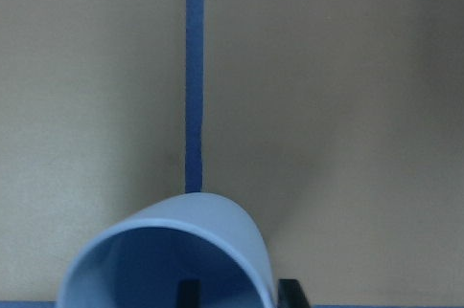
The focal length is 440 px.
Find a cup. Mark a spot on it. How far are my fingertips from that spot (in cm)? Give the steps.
Where the fingertips would meet: pixel (238, 306), depth ≈ 16.0 cm
Cup: pixel (117, 294), depth ≈ 19.6 cm
Ahead = object depth - fingertip depth = 19.6 - 16.0 = 3.6 cm
Right of the fingertips ≈ -5.1 cm
Down from the fingertips ≈ 0.7 cm
Straight-line distance = √(ahead² + right² + down²) = √(3.6² + (-5.1)² + 0.7²) = 6.3 cm
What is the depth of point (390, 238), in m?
0.262
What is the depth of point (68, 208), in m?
0.267
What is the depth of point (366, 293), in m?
0.266
